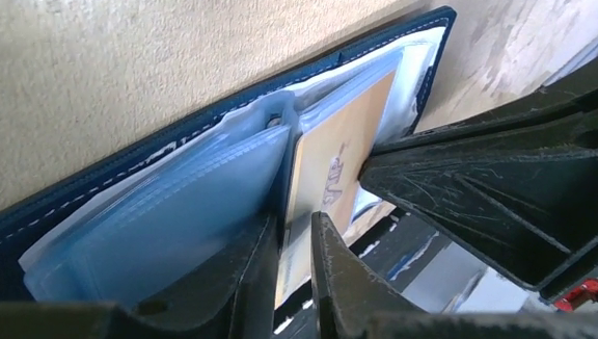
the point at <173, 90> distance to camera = 98 millimeters
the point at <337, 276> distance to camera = 91 millimeters
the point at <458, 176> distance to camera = 163 millimeters
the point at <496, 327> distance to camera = 33 millimeters
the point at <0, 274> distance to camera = 86 millimeters
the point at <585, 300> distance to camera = 162 millimeters
